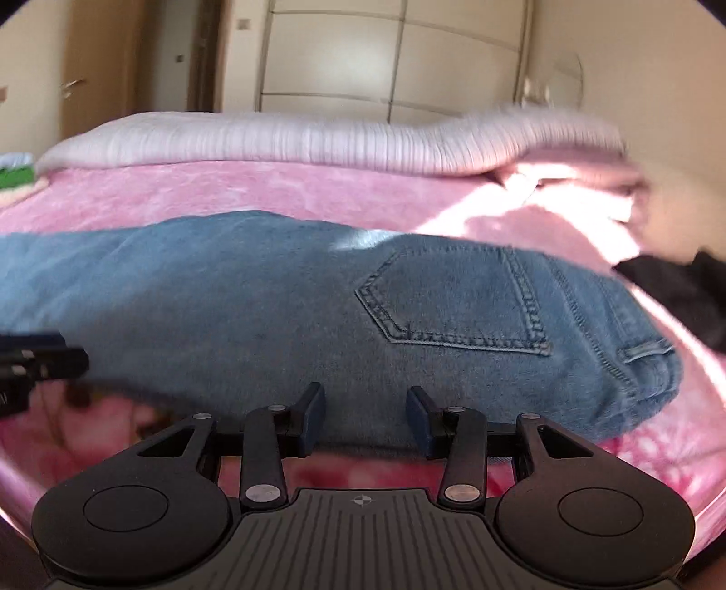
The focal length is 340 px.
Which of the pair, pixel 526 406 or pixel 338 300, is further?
pixel 338 300

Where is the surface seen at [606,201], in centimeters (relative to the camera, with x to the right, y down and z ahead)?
(60.2, -29.6, 65.1)

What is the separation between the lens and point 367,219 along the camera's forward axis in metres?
0.49

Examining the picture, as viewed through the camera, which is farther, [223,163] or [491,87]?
[491,87]

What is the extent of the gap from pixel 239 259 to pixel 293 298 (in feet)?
0.21

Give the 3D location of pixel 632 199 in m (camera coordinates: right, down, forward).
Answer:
(0.690, -0.309, 0.631)

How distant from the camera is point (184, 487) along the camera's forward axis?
54mm

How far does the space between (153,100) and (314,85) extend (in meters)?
1.57

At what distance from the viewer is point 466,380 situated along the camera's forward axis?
6.74 inches

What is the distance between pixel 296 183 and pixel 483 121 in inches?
18.71

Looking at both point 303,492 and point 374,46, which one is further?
point 374,46

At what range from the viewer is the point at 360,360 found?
0.575 feet

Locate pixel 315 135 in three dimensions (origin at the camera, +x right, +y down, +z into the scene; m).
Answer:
(-0.119, -0.442, 0.720)

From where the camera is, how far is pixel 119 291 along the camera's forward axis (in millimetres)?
193

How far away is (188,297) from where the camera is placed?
0.20 meters

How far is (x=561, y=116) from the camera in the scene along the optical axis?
0.63 metres

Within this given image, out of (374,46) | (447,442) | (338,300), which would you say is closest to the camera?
(447,442)

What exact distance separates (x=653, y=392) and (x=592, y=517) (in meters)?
0.18

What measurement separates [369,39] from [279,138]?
4.203ft

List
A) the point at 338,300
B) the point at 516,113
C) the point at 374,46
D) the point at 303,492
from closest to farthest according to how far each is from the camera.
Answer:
the point at 303,492, the point at 338,300, the point at 516,113, the point at 374,46

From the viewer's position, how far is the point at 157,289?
19.9cm

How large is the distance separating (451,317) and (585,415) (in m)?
0.10

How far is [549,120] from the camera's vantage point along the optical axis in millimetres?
631
